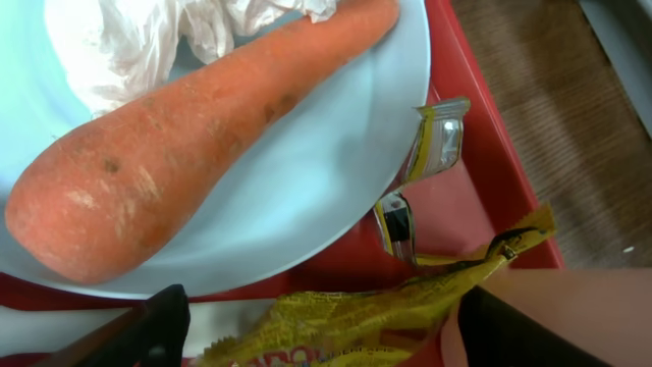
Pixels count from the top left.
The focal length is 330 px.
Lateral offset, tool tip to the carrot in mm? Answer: left by 50mm
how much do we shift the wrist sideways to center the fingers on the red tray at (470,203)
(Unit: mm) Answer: right by 69mm
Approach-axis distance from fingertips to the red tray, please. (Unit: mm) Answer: 65mm
